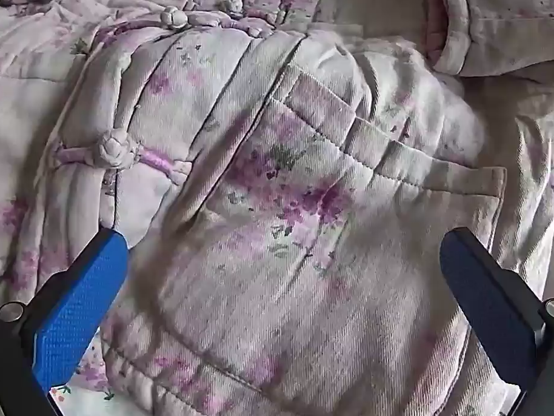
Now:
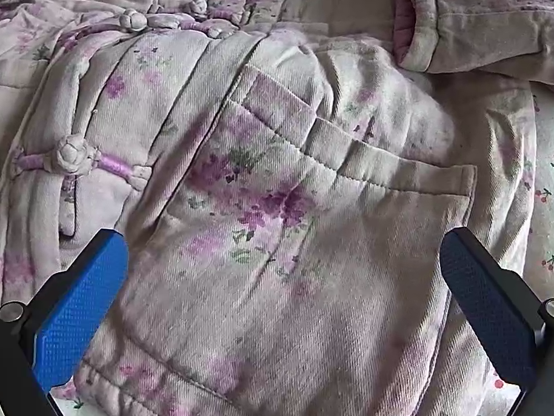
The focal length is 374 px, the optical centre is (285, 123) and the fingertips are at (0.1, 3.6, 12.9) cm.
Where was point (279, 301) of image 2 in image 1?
[316, 295]
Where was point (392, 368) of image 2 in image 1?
[423, 361]
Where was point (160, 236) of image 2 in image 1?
[199, 231]
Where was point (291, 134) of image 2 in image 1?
[331, 133]
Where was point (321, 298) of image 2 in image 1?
[357, 293]
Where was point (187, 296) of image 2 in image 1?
[225, 290]
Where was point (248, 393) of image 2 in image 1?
[283, 385]
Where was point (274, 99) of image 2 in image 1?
[316, 99]
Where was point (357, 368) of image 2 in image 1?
[390, 361]
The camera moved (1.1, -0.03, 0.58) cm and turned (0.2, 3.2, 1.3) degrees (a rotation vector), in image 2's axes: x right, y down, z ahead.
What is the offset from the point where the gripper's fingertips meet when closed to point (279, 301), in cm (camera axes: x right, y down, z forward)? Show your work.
Same point in image 1: (316, 295)
Lens distortion: too large to triangulate
Estimated depth ≈ 17.0 cm
Right of the camera ≈ -0.3 cm
Down from the camera ≈ 8.8 cm
Offset = (right, down, depth) - fingertips = (-0.3, 8.8, 17.0) - (0.1, 3.6, 12.9) = (-0.4, 5.2, 4.1) cm
Would closing now pinch that exact spot? no
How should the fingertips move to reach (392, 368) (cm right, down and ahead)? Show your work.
Same point in image 1: (423, 361)
Lens distortion: too large to triangulate
Estimated depth ≈ 13.9 cm
Right of the camera ≈ 4.9 cm
Down from the camera ≈ 11.1 cm
Offset = (right, down, depth) - fingertips = (4.9, 11.1, 13.9) - (0.1, 3.6, 12.9) = (4.8, 7.5, 1.0) cm
Would closing now pinch that exact spot? no
